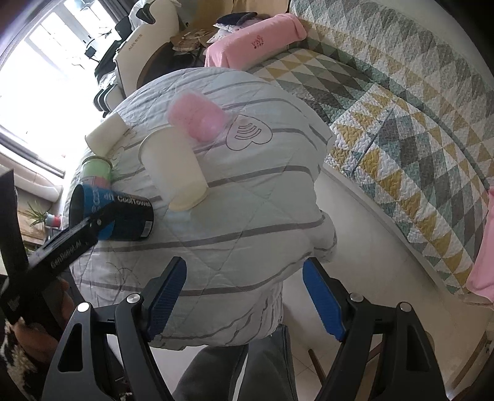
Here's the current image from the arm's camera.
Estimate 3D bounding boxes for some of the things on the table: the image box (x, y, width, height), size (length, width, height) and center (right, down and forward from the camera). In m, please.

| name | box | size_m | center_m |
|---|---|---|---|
| white cup | [138, 126, 70, 85] | [0.088, 0.059, 0.066] | [-0.083, -0.037, 0.216] |

